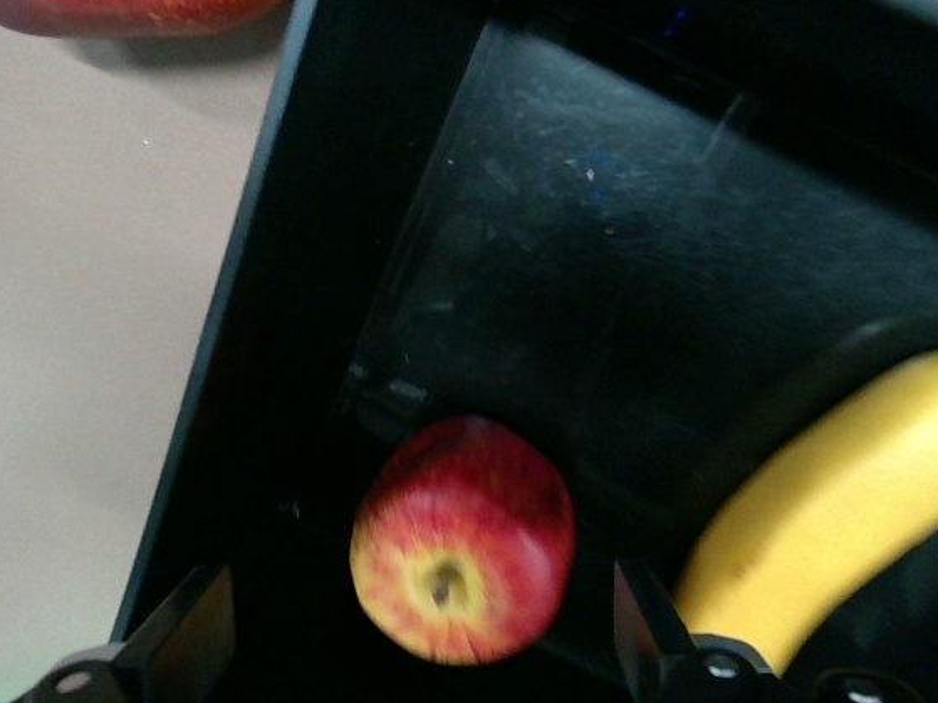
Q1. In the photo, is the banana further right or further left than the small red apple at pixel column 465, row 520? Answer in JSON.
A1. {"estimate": "right"}

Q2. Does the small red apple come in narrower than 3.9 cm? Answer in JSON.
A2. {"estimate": false}

